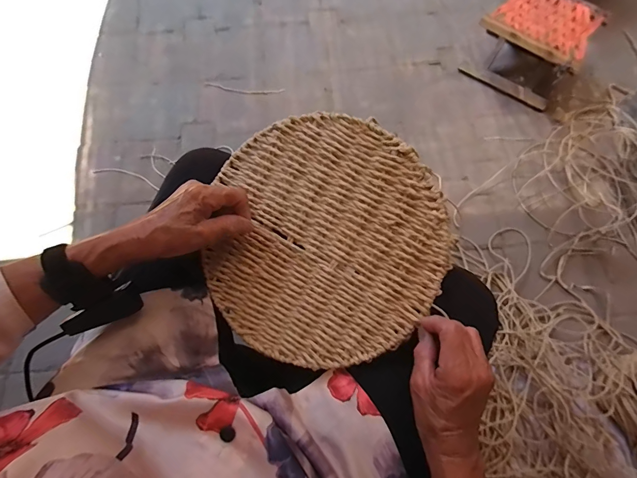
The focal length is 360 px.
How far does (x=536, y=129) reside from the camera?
1099mm

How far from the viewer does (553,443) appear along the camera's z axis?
79.9 cm

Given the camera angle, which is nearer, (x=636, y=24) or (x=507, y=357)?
(x=507, y=357)

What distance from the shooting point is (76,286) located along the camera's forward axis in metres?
0.348

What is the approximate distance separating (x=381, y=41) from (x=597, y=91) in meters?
0.697

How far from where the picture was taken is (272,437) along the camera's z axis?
28.8 centimetres

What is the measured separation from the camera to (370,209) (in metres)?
0.402

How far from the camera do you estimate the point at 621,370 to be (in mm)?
813

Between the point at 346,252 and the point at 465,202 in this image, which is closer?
the point at 346,252

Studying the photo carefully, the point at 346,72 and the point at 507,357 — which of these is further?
the point at 346,72

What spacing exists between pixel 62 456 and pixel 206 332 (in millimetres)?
199

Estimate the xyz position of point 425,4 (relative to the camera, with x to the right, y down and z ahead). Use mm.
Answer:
(365, -795, 1238)

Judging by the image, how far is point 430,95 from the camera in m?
1.134

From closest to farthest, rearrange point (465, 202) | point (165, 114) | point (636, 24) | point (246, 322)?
1. point (246, 322)
2. point (465, 202)
3. point (165, 114)
4. point (636, 24)

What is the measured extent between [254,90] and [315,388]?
0.938 meters

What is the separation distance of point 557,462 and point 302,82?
3.831 feet

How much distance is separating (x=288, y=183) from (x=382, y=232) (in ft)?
0.402

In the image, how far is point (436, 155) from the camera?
107.7cm

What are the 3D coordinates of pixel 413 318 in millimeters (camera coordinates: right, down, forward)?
(102, 85, 391)

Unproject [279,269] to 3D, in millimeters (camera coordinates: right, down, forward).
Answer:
(-46, 35, 426)

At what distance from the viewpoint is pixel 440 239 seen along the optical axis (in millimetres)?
385

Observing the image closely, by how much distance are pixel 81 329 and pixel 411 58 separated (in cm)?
119.0

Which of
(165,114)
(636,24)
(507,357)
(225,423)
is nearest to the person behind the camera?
(225,423)
